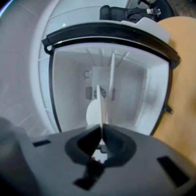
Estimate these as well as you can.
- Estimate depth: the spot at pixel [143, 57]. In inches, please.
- 5.0 in
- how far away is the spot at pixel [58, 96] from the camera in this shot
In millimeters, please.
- 188 mm
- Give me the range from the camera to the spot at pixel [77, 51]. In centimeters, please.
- 14.5 cm
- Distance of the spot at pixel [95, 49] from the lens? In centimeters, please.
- 13.5 cm
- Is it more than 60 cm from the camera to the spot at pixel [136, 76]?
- Nope
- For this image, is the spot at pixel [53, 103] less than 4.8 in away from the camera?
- Nope
